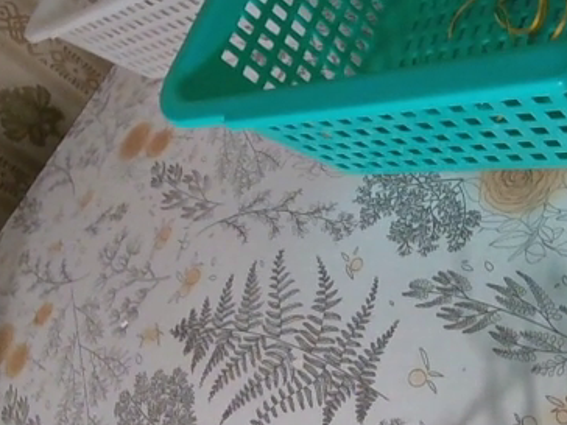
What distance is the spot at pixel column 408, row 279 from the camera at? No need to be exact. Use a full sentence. The distance between the lens and the spot at pixel column 408, row 279 is 11 in.
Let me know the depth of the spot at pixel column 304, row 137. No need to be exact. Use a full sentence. From the lens, the spot at pixel column 304, row 137 is about 11 in away.
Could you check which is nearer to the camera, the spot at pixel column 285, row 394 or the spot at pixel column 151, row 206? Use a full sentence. Weighing the spot at pixel column 285, row 394 against the spot at pixel column 151, row 206 for camera distance, the nearer is the spot at pixel column 285, row 394.
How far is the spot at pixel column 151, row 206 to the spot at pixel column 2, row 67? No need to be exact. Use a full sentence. In the real scene, the spot at pixel column 151, row 206 and the spot at pixel column 2, row 67 are separated by 13 in, point to point.
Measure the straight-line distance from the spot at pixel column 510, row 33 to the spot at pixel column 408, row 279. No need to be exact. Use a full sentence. The Euclidean distance from the spot at pixel column 510, row 33 to the spot at pixel column 408, row 279 measures 6 in.
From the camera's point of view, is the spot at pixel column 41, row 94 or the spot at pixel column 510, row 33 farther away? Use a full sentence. Of the spot at pixel column 510, row 33 and the spot at pixel column 41, row 94, the one with the larger depth is the spot at pixel column 41, row 94.
